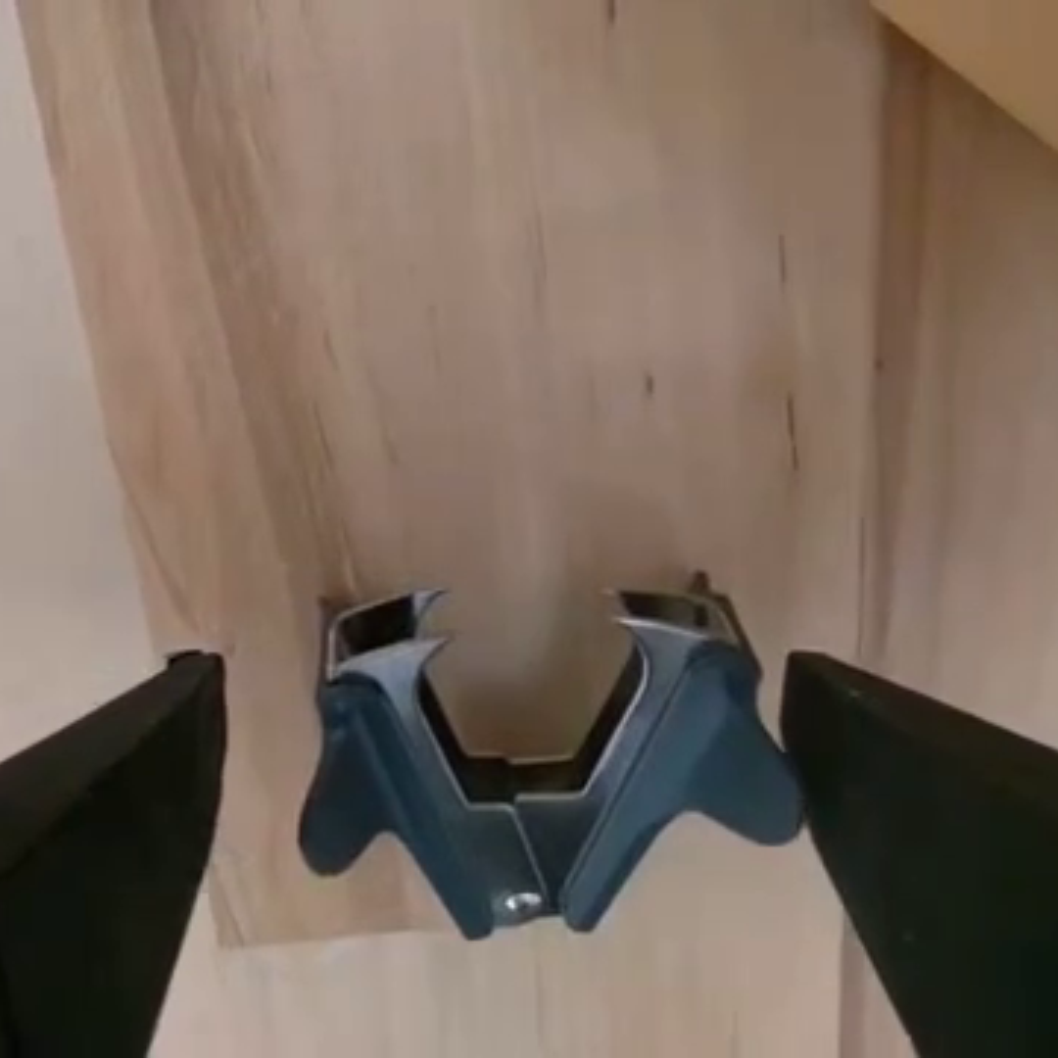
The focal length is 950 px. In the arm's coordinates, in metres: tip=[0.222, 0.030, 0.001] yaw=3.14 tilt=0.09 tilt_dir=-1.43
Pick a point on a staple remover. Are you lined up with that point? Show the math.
Staple remover: at (530, 771)
Going straight down, the gripper lands at: (507, 649)
Error right in the picture ~ 0.002 m
Error up in the picture ~ -0.011 m
Picture right, in the arm's axes = (cos(yaw), sin(yaw)) = (cos(3.14), sin(3.14)) = (-1.000, 0.002)
Picture up, in the arm's axes = (-sin(yaw), cos(yaw)) = (-0.002, -1.000)
Move = error right * picture right + error up * picture up = 0.002 * (-1.000, 0.002) + (-0.011) * (-0.002, -1.000) = (-0.002, 0.011) m
Target = tip + move = (0.222, 0.030) + (-0.002, 0.011) = (0.220, 0.041) m
Distance to move = sqrt((-0.002)**2 + 0.011**2) = 0.011 m
Lined up (within 0.02 m)? 0.011 < 0.02, so yes
